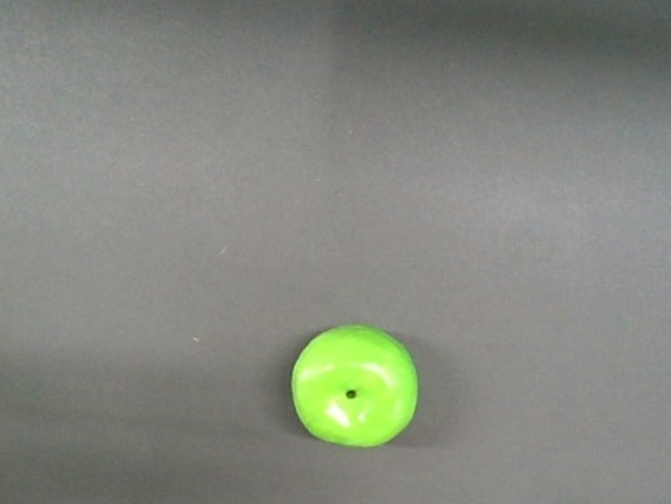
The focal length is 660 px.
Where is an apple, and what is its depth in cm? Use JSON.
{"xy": [355, 376], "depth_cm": 37.9}
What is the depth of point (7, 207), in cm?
43.9
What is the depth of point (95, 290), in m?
0.45
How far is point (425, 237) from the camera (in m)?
0.44
